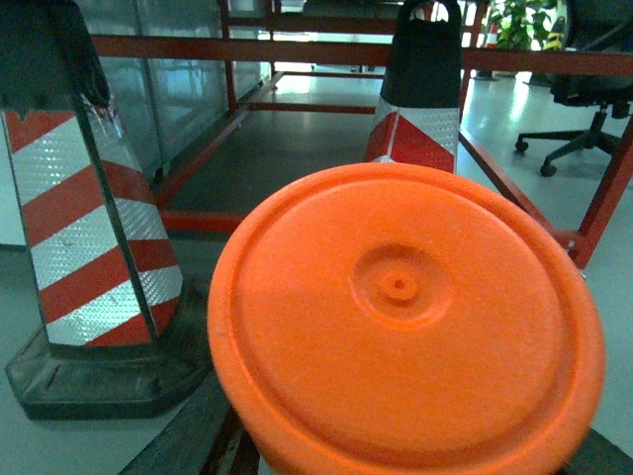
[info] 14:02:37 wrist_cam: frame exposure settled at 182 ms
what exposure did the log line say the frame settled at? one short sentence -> the frame exposure settled at 182 ms.
Please determine how far apart the spot at pixel 40,412 and the spot @ 401,317 are. Use mm. Answer in JSON. -> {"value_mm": 824}
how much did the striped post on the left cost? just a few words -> can't tell from the photo
Taking depth into account, what's the distance between the spot at pixel 564,334 and the spot at pixel 52,418 in mm? Answer in JSON. -> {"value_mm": 842}
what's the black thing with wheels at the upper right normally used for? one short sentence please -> it's an office chair, normally used for sitting at a desk.
Between the spot at pixel 67,342 and the spot @ 401,317, which is further from where the shot was taken? Answer in JSON. -> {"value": "spot at pixel 67,342"}
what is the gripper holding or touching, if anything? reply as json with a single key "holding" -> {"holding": "round orange object"}
